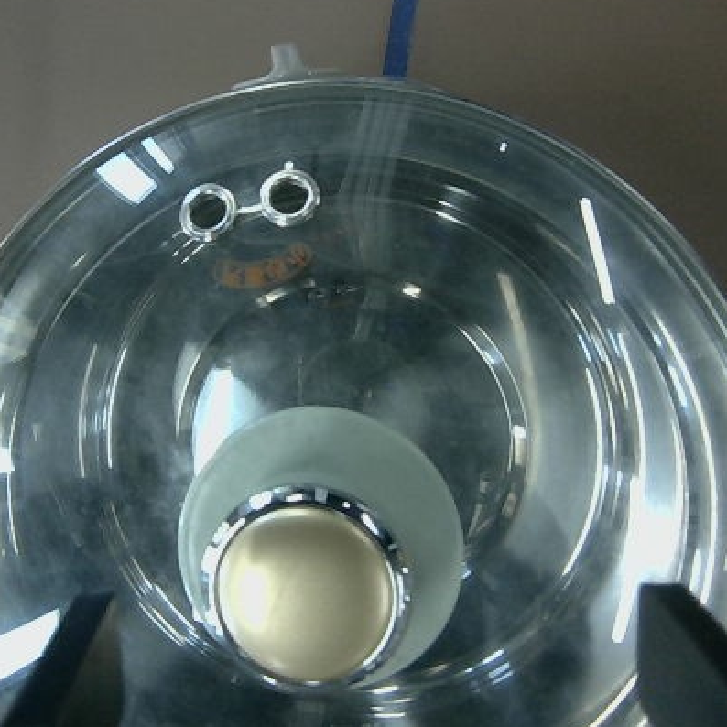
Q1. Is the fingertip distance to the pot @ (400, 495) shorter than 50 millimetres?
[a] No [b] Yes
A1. [b] Yes

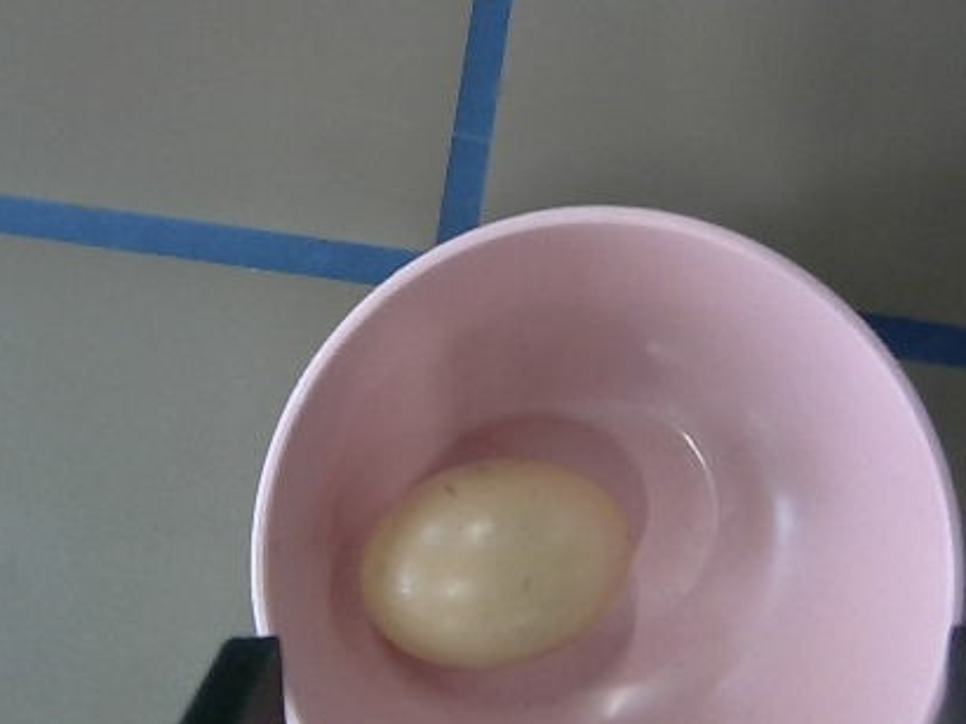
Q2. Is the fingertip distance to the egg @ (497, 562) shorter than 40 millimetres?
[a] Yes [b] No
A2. [b] No

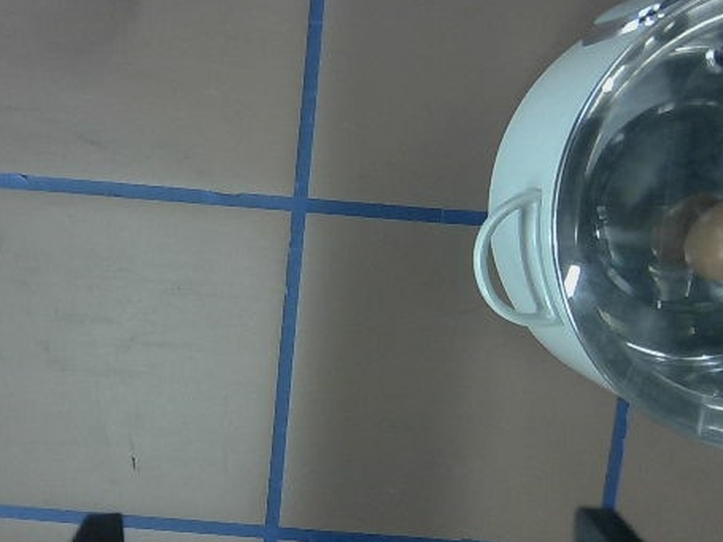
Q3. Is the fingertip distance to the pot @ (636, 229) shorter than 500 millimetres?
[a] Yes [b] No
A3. [a] Yes

